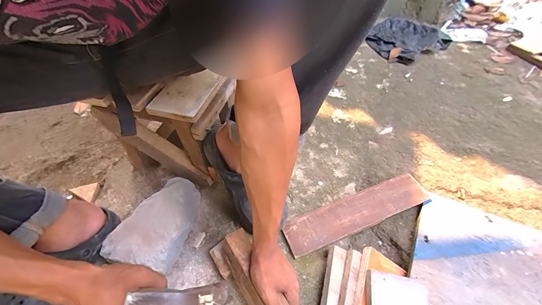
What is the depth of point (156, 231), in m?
0.519
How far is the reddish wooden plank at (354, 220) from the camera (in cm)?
58.8
